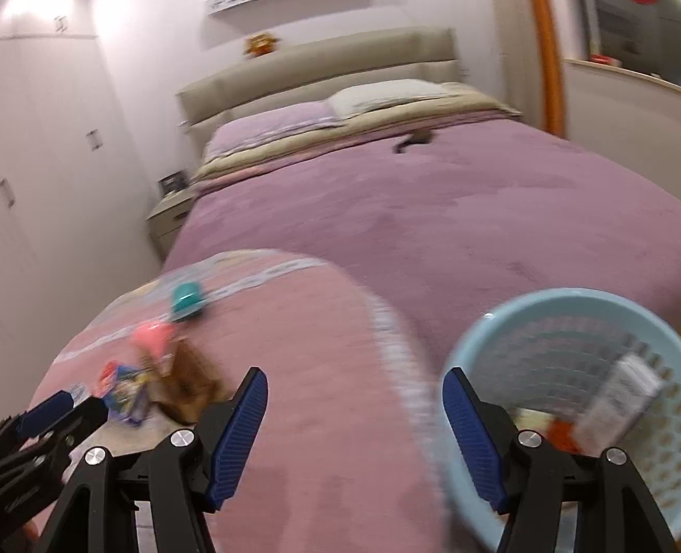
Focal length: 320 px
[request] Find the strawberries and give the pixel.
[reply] I don't see the strawberries anywhere in the frame.
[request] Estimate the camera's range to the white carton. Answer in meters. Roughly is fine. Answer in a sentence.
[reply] It's 0.21m away.
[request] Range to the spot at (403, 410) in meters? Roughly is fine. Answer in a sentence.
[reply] I'd say 0.20m.
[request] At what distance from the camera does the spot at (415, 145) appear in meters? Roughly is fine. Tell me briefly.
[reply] Approximately 1.28m.
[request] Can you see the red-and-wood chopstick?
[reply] No
